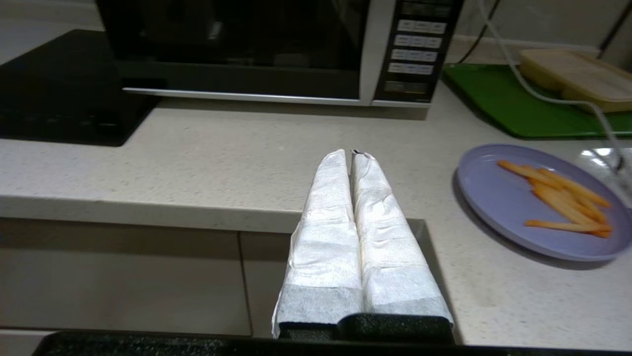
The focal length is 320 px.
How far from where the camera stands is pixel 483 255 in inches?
13.08

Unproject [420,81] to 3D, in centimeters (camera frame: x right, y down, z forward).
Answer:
(15.4, -14.5, 47.3)

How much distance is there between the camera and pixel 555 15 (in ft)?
2.585

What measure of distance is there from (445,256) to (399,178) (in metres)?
0.122

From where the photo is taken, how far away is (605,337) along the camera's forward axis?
0.275m

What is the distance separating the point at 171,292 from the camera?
18.59 inches

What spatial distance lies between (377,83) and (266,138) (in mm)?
184

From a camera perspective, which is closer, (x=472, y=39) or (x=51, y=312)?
(x=51, y=312)

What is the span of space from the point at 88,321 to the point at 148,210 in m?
0.350

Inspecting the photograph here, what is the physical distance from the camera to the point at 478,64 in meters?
0.732

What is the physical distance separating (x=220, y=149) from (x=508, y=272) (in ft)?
1.208

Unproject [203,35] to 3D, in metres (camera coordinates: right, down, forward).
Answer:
(-0.155, -0.194, 0.429)

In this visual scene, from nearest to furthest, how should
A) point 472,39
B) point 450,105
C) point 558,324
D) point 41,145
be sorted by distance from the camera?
point 558,324 < point 41,145 < point 450,105 < point 472,39

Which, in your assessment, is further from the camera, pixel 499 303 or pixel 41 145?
pixel 41 145

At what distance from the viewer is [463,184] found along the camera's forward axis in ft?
1.261

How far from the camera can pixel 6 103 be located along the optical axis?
0.479 meters

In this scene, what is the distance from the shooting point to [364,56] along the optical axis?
0.434 meters
